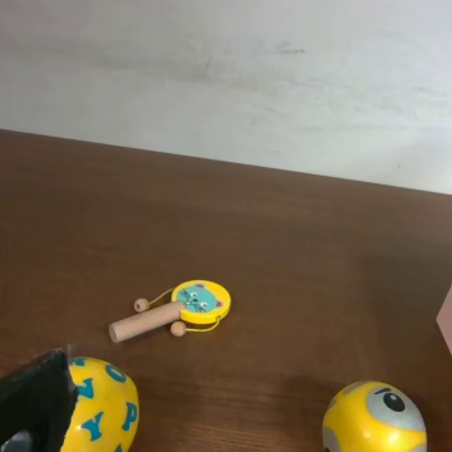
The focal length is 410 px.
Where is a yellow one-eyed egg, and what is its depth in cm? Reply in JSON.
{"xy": [372, 419], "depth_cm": 21.6}
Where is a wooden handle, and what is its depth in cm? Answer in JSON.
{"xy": [142, 322], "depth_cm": 30.7}
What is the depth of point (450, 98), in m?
0.552
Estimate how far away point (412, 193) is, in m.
0.607
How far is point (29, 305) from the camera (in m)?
0.328
